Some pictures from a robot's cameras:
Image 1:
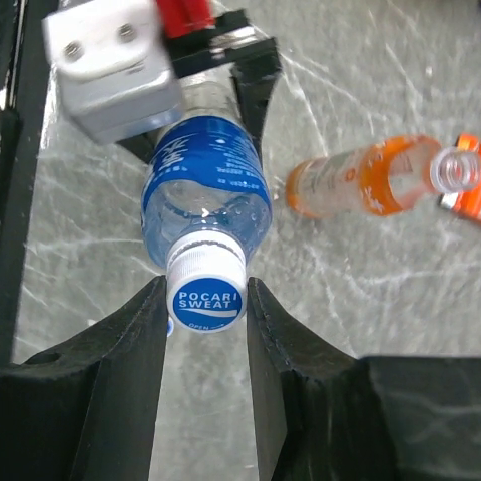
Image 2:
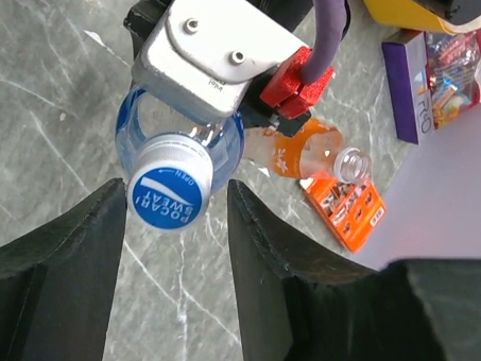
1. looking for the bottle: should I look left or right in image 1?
right
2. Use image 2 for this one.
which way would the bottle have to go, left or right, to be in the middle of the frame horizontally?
left
